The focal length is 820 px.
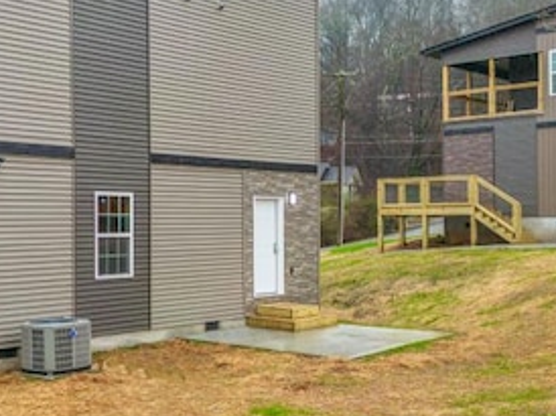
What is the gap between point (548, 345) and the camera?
11.5 meters

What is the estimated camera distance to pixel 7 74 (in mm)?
10914

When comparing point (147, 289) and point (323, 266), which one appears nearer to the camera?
point (147, 289)

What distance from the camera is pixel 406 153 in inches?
1905

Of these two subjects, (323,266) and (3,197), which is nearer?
(3,197)

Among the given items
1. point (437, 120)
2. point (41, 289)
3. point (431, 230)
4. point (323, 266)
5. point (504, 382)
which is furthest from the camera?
point (437, 120)

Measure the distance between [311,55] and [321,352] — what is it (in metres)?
6.27

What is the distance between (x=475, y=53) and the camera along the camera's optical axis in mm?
24910

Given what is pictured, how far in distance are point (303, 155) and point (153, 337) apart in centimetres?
478

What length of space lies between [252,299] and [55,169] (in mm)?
4688

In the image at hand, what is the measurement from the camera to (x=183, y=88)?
13352 mm

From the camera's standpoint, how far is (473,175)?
2369cm

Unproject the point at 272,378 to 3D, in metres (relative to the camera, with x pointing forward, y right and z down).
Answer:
(10.03, -0.08, 2.07)

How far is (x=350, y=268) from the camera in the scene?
21582mm

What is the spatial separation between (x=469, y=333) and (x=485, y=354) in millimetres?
2121

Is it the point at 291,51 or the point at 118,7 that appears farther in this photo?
the point at 291,51

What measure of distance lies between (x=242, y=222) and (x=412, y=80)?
121 feet

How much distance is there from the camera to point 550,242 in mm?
23263

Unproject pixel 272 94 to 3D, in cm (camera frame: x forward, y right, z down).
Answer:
(1493, -12, -207)

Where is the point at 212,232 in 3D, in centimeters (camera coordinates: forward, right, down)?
(1385, -114, 41)

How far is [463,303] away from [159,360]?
7288 millimetres

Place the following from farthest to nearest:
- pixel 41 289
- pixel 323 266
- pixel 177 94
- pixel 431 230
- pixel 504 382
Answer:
pixel 431 230 > pixel 323 266 > pixel 177 94 > pixel 41 289 > pixel 504 382

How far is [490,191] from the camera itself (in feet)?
79.6
